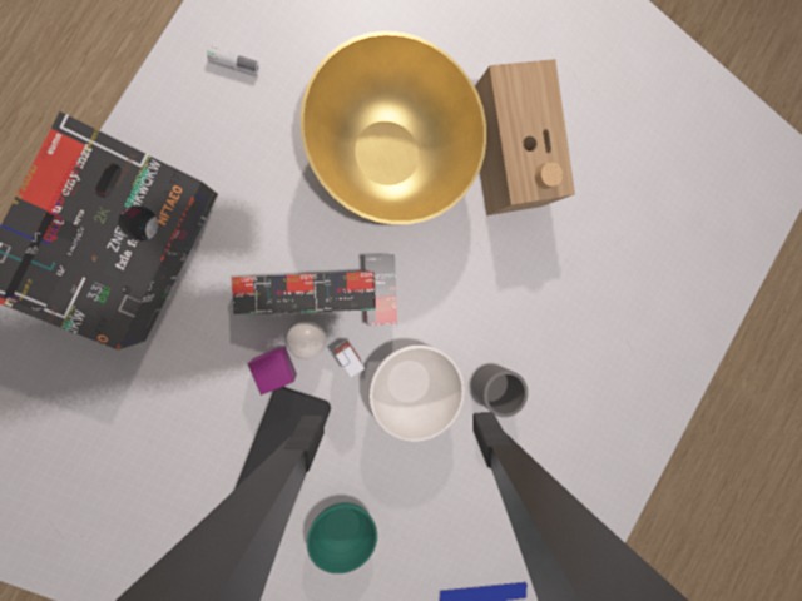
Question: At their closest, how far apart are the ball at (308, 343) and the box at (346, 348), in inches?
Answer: 0.5 inches

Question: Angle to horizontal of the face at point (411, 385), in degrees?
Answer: 0 degrees

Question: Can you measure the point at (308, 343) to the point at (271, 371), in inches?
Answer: 1.9 inches

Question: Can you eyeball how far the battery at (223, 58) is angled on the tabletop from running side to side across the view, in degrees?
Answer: 13 degrees

